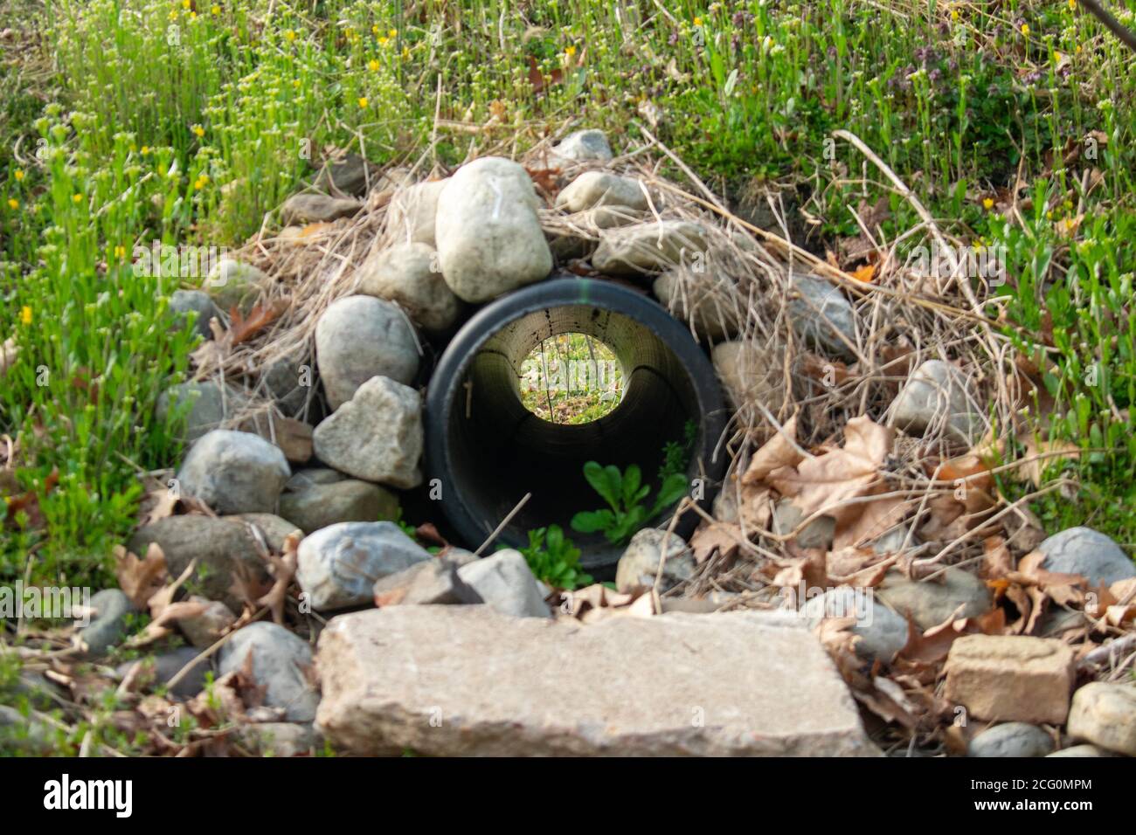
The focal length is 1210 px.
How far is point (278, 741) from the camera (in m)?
3.27
